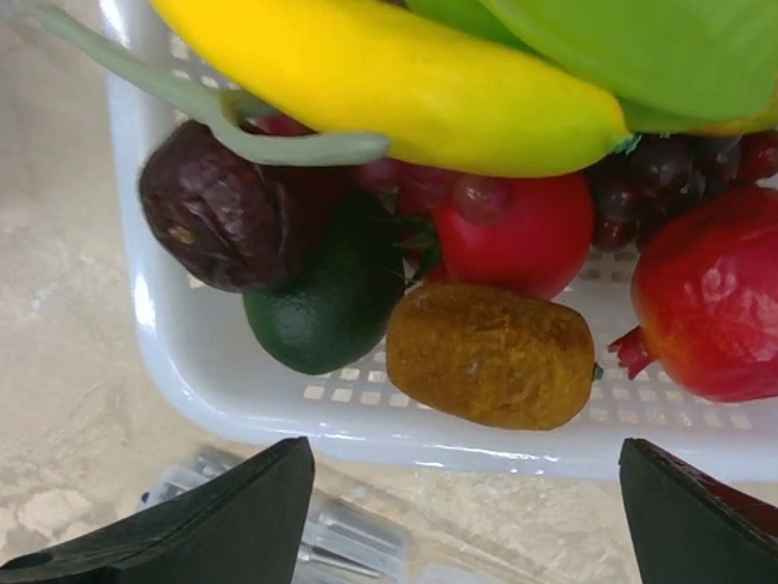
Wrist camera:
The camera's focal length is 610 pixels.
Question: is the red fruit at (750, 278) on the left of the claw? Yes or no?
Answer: No.

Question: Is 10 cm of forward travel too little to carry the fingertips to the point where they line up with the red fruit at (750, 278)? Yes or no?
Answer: No.

